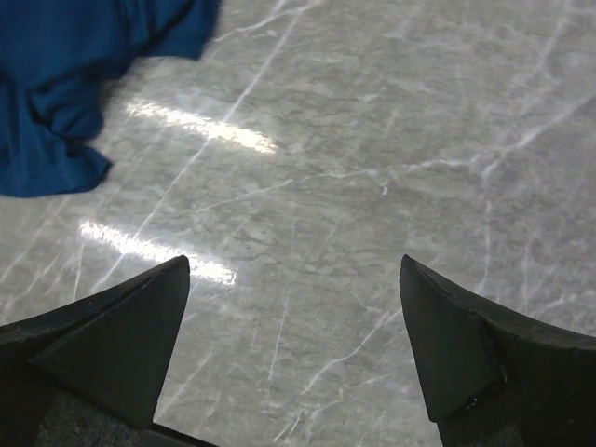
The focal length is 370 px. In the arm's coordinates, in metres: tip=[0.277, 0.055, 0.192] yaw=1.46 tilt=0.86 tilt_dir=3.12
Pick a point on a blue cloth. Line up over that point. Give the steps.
Blue cloth: pixel (62, 47)
Where the gripper would land: (322, 237)
Error right in the picture ≈ -0.223 m
Error up in the picture ≈ 0.167 m
Picture right, in the arm's axes = (cos(yaw), sin(yaw)) = (cos(1.46), sin(1.46)) = (0.111, 0.994)
Picture up, in the arm's axes = (-sin(yaw), cos(yaw)) = (-0.994, 0.111)
Move = error right * picture right + error up * picture up = -0.223 * (0.111, 0.994) + 0.167 * (-0.994, 0.111) = (-0.191, -0.203) m
New position = tip + move = (0.277, 0.055) + (-0.191, -0.203) = (0.086, -0.148) m
Distance to move = sqrt((-0.191)^2 + (-0.203)^2) = 0.279 m
Lined up already (within 0.02 m)? 0.279 >= 0.02, so no
